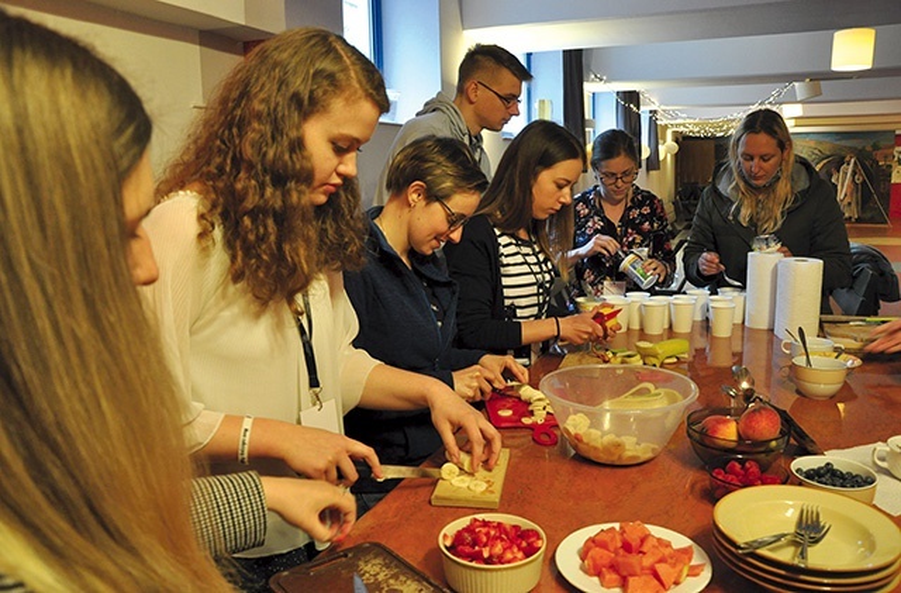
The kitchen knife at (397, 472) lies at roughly 1.72 meters from the camera.
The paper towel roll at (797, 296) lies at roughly 2.73 meters from the camera.
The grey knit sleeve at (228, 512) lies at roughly 1.47 meters from the camera.
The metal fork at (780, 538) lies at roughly 1.43 meters from the camera.
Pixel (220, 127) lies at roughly 1.76 meters from the camera.
